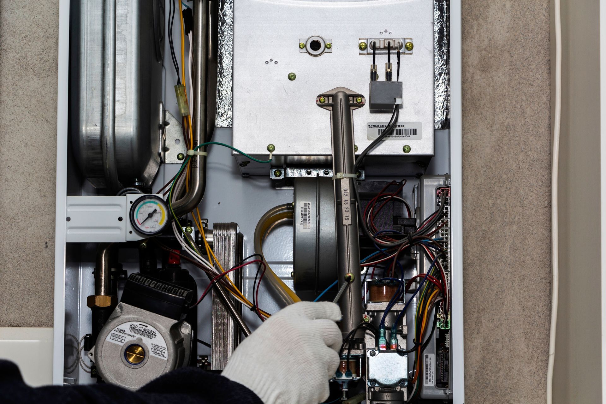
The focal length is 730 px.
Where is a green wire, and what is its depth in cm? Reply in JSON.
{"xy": [184, 166], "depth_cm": 81.6}
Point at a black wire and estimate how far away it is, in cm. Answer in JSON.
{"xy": [379, 138], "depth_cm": 77.0}
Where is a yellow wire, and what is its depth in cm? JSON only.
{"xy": [218, 263], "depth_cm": 79.1}
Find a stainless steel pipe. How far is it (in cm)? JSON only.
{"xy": [345, 200], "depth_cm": 74.1}
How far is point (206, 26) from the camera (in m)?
0.838
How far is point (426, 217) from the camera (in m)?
0.786
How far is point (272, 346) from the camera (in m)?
0.666
